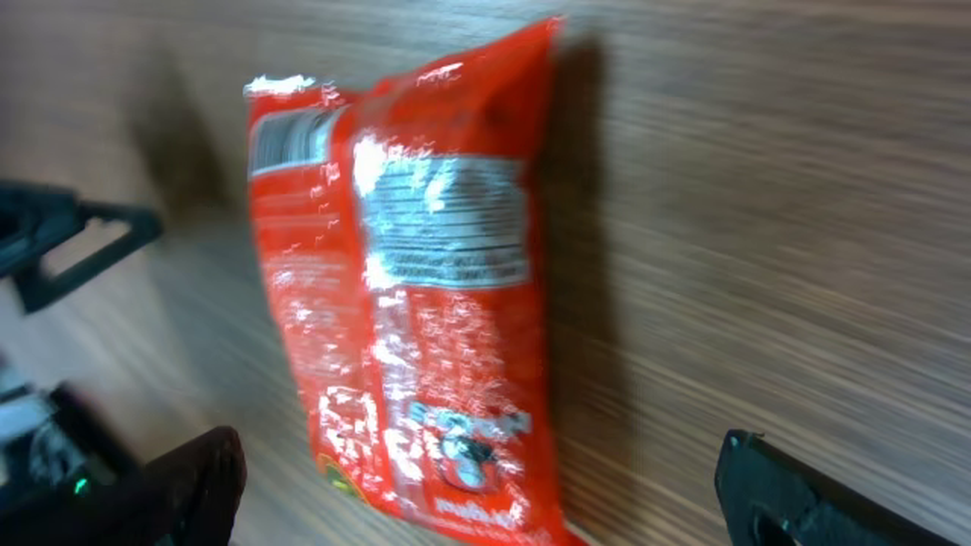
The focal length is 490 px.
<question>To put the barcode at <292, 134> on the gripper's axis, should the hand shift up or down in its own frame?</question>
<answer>up</answer>
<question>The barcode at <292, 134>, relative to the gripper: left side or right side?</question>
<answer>left</answer>
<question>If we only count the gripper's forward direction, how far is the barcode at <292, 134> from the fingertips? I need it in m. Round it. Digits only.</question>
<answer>0.07</answer>
